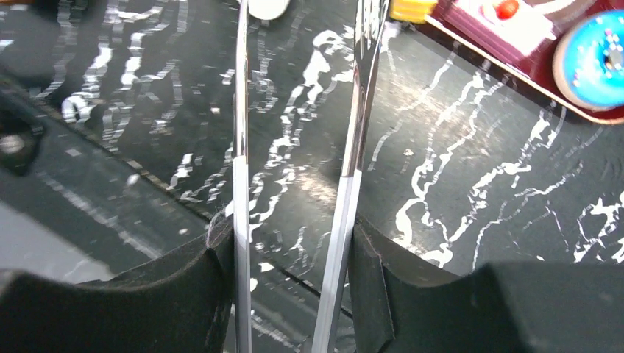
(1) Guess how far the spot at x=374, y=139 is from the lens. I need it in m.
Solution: 0.291 m
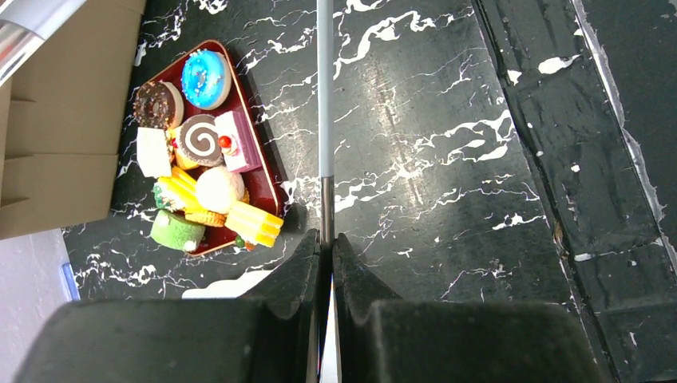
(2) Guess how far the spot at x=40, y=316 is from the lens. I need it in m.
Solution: 0.556 m
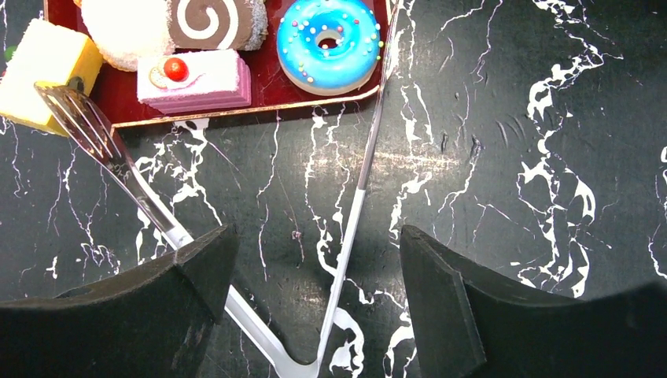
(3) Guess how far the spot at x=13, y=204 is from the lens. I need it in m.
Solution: 0.255 m
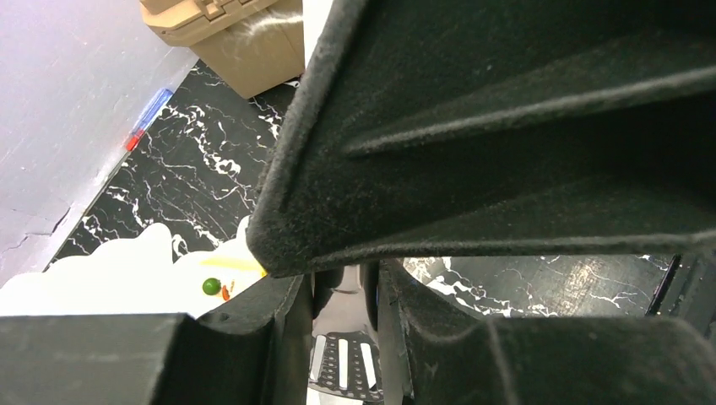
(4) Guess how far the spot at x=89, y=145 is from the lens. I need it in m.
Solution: 0.561 m
